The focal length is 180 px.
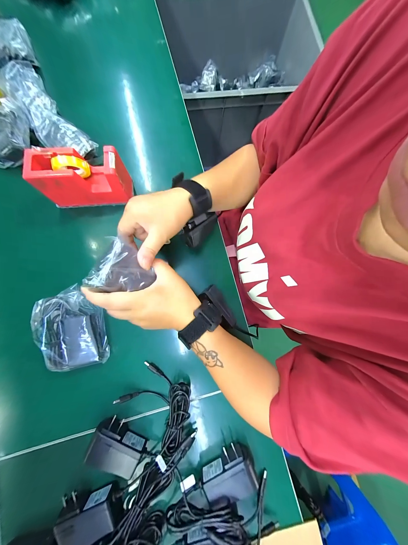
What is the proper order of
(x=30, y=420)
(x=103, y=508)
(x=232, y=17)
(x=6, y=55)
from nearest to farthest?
(x=103, y=508)
(x=30, y=420)
(x=6, y=55)
(x=232, y=17)

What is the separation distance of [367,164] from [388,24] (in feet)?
0.28

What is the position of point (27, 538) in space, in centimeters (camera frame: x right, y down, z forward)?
(-22.8, 34.2, 23.5)

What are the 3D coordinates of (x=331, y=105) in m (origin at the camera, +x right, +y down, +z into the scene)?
(0.114, -0.148, 0.162)

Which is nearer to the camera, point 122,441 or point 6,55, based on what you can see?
point 122,441

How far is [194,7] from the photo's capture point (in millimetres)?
612

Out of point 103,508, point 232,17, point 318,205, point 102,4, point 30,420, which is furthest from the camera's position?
point 232,17

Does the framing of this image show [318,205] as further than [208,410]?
No

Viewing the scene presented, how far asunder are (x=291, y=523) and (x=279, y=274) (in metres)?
0.35

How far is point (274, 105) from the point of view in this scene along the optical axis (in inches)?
22.03

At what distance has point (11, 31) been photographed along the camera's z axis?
35.9cm

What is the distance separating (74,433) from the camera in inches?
10.38

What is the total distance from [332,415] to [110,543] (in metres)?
0.31

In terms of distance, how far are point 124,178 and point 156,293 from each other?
19.7 centimetres

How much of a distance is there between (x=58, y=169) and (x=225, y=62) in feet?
3.69

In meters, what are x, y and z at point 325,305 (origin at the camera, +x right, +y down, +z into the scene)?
(0.117, 0.032, 0.175)

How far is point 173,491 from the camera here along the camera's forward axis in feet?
0.84

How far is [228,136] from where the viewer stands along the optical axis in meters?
0.67

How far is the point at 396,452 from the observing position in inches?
5.46

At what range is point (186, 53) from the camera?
31.95 inches

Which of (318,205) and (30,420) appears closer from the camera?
(318,205)

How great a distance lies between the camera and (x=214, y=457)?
0.896 feet

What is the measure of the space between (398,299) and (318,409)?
127 millimetres
